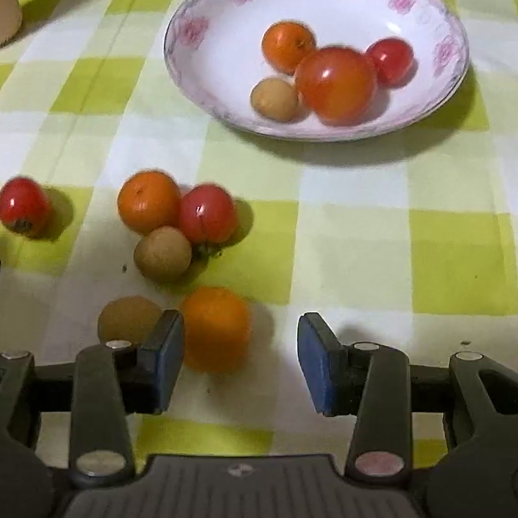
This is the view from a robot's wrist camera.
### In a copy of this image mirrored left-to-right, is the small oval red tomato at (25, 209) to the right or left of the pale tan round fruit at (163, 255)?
right

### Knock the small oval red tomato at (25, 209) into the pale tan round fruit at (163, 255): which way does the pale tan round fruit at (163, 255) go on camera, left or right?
right

